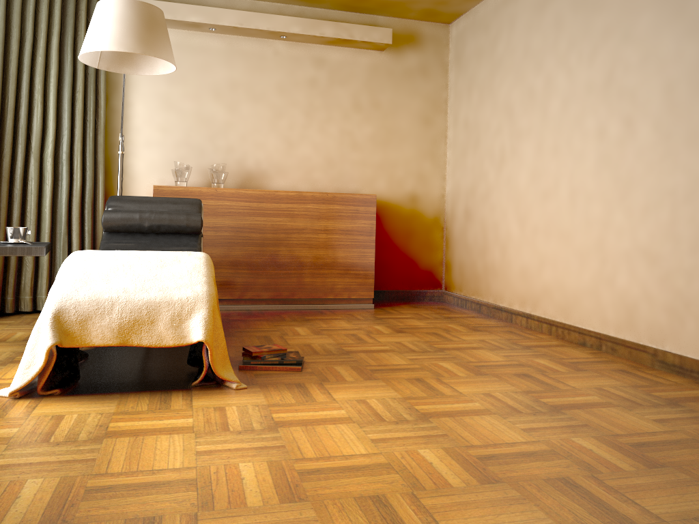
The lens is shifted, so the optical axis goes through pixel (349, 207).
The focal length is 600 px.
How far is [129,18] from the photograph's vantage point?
278 cm

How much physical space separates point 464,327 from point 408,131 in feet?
6.52

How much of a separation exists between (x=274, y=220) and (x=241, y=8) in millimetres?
1793

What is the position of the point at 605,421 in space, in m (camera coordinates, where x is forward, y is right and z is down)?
(2.09, 0.89, 0.74)

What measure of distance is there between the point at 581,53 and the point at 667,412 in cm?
217

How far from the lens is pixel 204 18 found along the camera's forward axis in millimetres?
4614

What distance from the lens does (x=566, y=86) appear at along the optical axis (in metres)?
3.72

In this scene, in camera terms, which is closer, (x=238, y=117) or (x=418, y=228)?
(x=238, y=117)

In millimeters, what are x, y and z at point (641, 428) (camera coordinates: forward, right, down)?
(2030, 983, 745)

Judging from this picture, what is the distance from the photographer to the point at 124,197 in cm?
375

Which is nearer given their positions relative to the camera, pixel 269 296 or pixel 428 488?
pixel 428 488

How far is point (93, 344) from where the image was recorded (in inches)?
86.9

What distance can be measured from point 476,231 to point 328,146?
55.6 inches

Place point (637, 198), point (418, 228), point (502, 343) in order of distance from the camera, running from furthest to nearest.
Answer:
point (418, 228) > point (502, 343) > point (637, 198)

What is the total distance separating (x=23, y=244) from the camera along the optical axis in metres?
2.86

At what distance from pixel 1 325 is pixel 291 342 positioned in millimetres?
1764

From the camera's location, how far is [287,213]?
4.55 meters

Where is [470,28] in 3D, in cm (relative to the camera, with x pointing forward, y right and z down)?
(502, 101, -149)

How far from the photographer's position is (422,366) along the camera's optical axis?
2.83 meters

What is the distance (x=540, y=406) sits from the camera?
88.5 inches

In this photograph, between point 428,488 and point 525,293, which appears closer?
point 428,488

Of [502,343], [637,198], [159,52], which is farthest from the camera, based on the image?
[502,343]

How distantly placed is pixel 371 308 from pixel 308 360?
6.12ft
